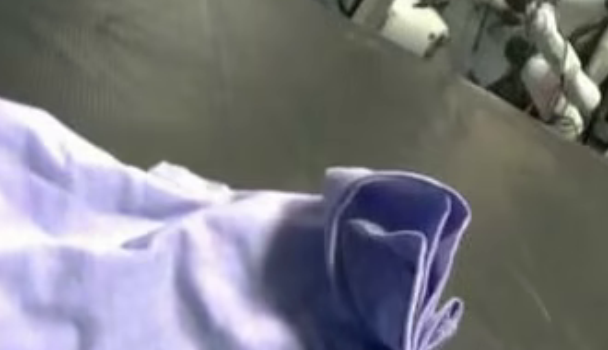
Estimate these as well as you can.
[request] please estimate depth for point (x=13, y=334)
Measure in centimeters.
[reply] 19.9 cm
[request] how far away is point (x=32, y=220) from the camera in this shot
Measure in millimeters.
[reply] 227 mm
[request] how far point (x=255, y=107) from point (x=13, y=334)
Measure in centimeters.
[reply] 23.0 cm
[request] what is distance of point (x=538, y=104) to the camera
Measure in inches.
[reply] 81.6 in
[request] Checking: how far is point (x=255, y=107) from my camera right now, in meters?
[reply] 0.401 m
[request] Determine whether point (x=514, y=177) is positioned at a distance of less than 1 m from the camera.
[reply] yes
